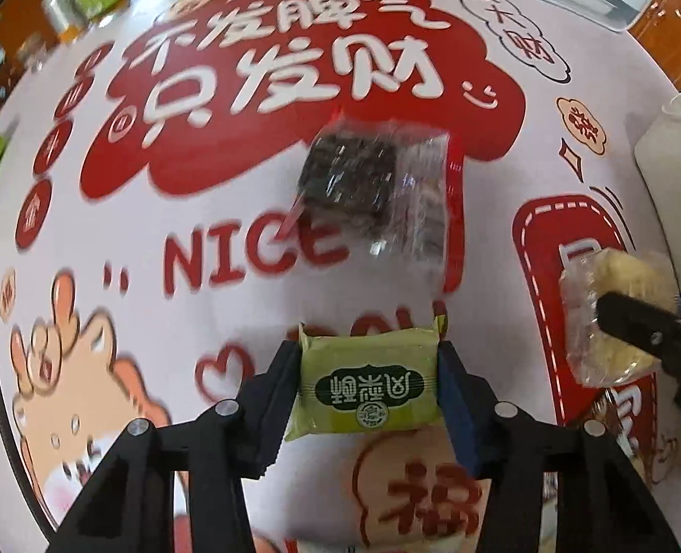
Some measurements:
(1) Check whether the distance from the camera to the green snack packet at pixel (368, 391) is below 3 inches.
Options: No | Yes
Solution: No
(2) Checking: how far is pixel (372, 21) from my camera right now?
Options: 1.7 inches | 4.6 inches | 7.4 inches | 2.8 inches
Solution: 7.4 inches
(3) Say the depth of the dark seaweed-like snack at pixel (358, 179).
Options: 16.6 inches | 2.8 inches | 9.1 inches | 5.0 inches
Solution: 5.0 inches
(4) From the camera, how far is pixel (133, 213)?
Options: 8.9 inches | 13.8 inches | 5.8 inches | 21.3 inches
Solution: 5.8 inches
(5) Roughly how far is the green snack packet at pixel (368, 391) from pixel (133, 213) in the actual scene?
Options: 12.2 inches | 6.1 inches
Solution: 6.1 inches
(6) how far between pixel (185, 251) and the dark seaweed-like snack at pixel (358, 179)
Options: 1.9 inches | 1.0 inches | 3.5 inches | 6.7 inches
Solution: 3.5 inches
